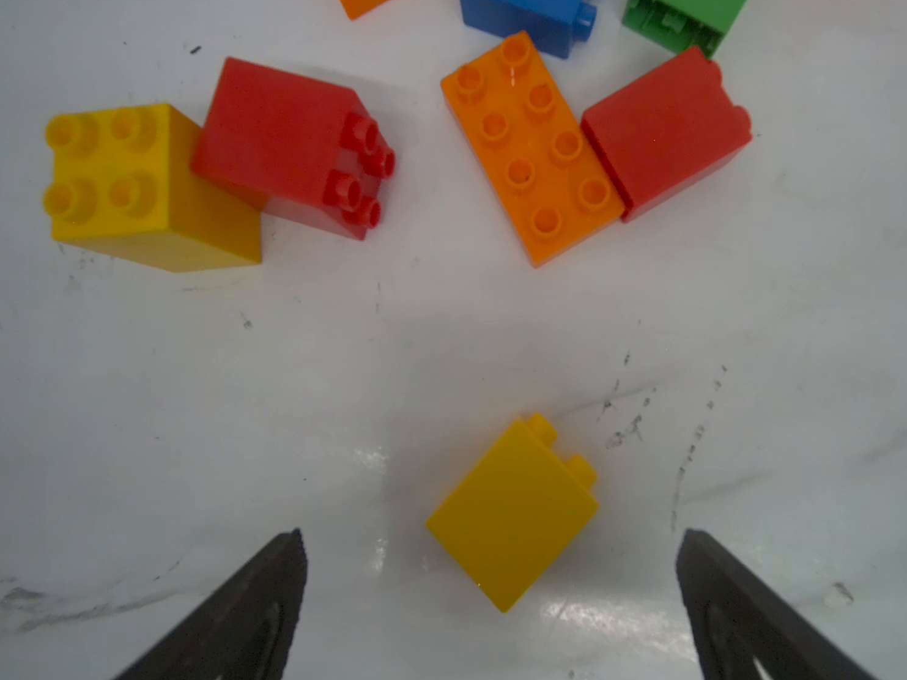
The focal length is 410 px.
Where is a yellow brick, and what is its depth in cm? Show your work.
Location: (129, 205)
Edges: (151, 105), (151, 266)
Size in pixels = 266 - 105 = 161 px
Actual size ≈ 4.3 cm
Depth = focal length × actual size / size in pixels = 410 × 4.3 / 161 = 11.0 cm
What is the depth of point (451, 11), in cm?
14.2
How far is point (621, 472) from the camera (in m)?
0.126
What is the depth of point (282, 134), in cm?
11.0
